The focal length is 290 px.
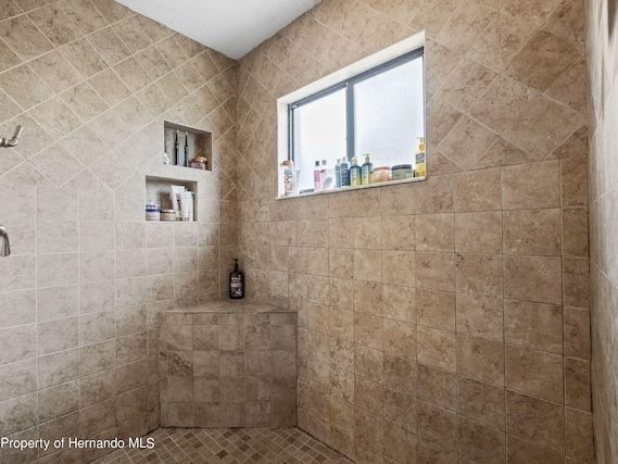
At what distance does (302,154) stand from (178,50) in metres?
1.11

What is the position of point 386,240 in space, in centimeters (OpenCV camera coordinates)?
(39, 4, 149)

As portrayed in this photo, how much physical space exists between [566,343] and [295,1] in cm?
217

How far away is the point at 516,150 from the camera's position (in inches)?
44.6

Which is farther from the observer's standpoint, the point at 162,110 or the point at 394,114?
the point at 162,110

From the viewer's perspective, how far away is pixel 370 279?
1.54 metres

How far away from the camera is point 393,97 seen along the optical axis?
1.64 metres

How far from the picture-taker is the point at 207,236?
218 centimetres

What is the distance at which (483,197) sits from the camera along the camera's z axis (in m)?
1.20

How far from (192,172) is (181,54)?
0.81 m

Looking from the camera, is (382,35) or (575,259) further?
(382,35)

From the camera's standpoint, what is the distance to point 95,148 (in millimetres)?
1668

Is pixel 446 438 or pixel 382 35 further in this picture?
pixel 382 35

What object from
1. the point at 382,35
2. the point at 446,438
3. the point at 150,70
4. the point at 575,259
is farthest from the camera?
the point at 150,70

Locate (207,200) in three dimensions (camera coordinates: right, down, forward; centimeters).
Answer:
(-75, -23, 218)

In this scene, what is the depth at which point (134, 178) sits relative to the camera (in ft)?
5.98

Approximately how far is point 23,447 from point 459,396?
2054 mm

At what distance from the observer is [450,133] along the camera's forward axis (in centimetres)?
129

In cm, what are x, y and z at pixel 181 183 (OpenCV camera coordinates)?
(-94, -36, 215)

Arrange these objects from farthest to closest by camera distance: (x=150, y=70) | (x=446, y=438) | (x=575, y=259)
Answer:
1. (x=150, y=70)
2. (x=446, y=438)
3. (x=575, y=259)

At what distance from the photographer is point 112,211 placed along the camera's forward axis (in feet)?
5.67

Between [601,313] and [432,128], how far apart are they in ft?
2.96

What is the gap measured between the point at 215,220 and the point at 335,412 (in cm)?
151
